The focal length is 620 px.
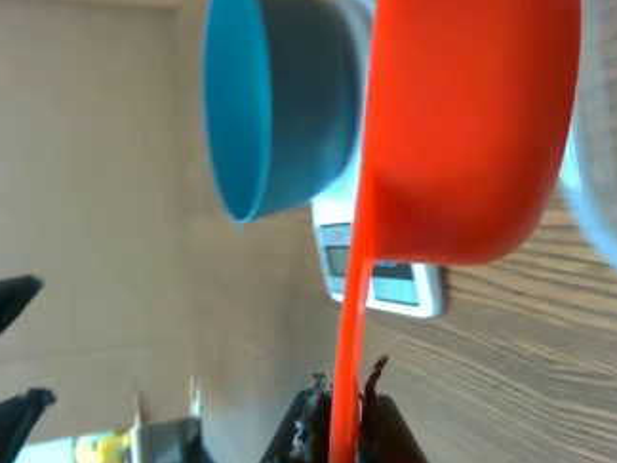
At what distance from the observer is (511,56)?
8.8cm

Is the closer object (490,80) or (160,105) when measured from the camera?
(490,80)

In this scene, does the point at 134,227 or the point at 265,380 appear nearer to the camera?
the point at 265,380

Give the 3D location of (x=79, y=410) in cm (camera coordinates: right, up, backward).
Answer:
(-40.1, -31.4, -114.3)

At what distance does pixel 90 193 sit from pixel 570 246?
99.9 cm

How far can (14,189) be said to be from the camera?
1088 millimetres

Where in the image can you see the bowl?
[263, 84]

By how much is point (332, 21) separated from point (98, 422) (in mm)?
995

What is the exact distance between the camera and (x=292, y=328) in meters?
0.65

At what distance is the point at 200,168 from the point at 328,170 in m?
0.69

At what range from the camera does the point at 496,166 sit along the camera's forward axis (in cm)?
8.9

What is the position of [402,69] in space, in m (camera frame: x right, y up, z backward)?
(0.014, 0.024, -0.089)

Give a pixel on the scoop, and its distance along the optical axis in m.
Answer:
(471,84), 0.088 m

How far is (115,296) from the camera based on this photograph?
1.16 metres

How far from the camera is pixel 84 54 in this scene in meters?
1.11

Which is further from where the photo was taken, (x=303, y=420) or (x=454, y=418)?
(x=454, y=418)

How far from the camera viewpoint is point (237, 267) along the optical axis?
0.85 metres

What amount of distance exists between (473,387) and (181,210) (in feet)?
2.97

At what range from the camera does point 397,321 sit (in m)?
0.44
